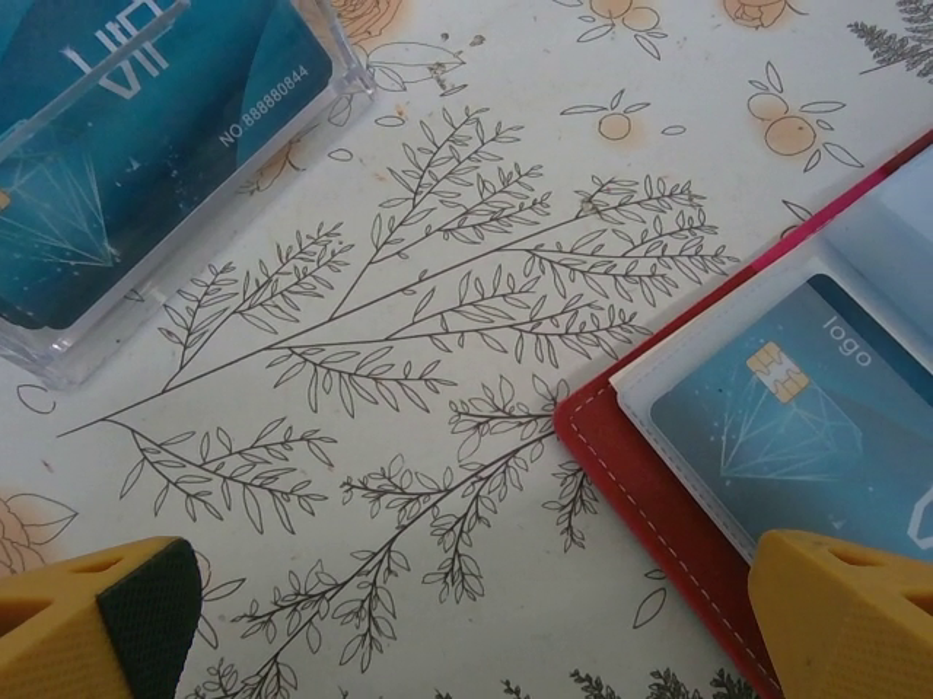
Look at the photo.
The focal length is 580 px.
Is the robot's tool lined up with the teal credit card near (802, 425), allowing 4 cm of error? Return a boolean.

false

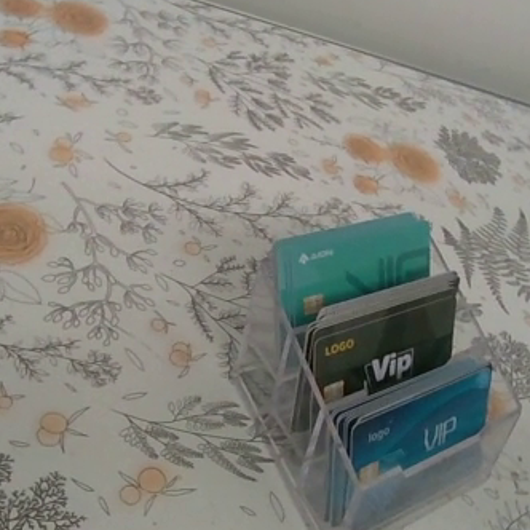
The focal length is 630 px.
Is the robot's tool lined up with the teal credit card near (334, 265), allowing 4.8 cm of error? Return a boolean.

false

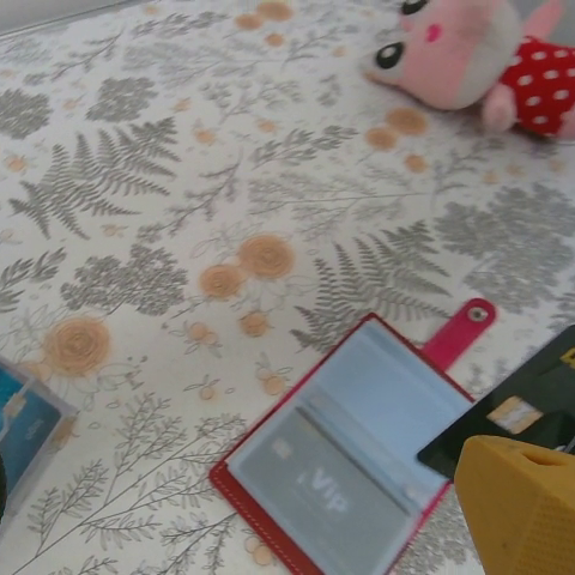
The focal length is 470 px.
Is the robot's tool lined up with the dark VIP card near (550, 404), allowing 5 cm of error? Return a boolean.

false

